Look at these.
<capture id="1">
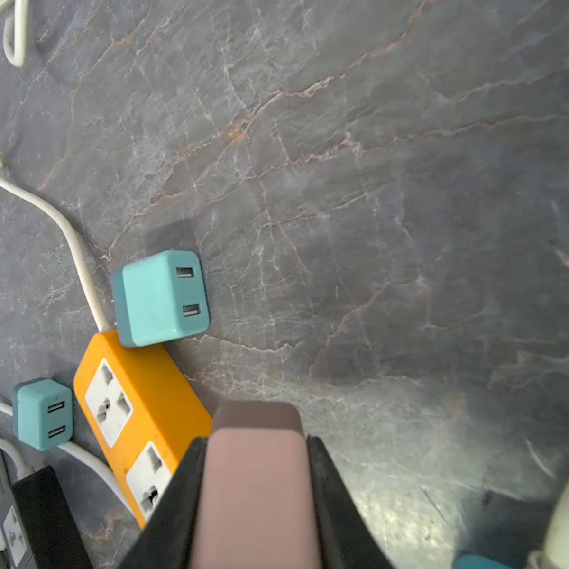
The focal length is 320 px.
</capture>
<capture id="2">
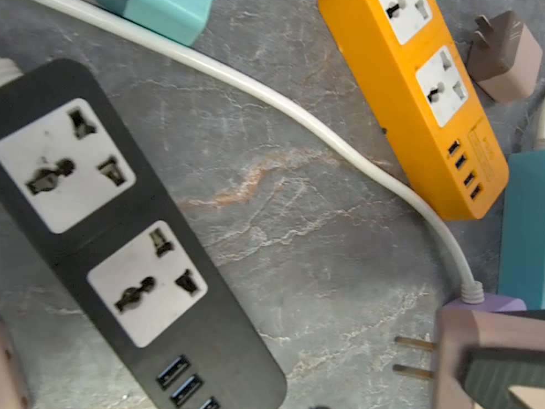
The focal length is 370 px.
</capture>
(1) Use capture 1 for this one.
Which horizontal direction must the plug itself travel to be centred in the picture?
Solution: Right.
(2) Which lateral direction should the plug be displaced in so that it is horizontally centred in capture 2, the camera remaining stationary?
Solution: Left.
